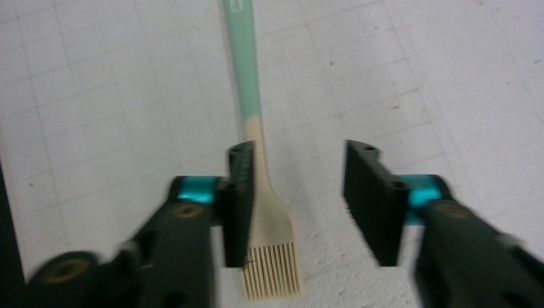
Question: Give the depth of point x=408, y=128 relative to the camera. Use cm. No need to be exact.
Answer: 16

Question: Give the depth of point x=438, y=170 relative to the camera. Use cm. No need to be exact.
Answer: 15

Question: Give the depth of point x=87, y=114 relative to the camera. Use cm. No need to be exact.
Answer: 16

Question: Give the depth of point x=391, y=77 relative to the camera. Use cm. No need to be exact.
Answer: 16

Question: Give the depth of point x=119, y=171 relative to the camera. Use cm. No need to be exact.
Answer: 16

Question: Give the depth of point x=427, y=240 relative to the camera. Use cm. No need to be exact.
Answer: 7

